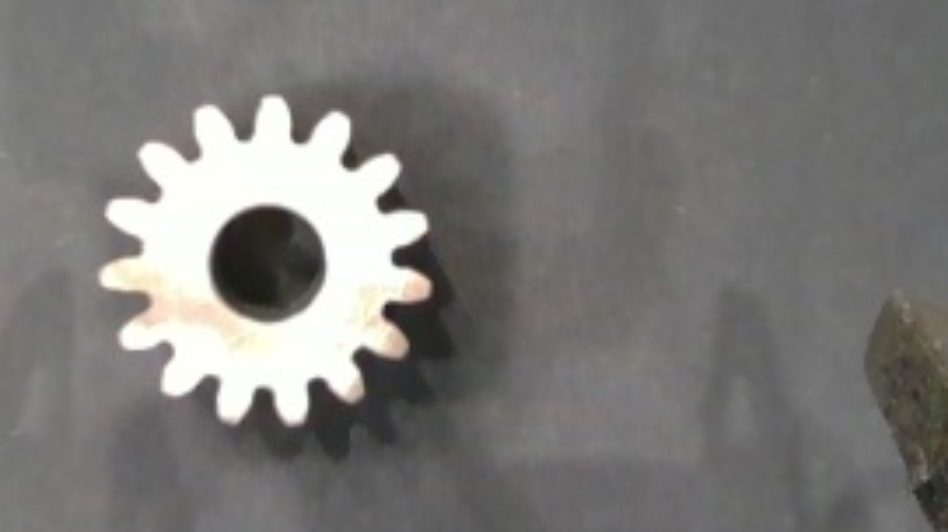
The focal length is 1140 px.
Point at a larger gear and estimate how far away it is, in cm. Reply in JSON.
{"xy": [260, 267], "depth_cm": 16.4}
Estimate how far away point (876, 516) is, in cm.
18.4
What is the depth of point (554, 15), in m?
0.169
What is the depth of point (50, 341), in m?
0.173
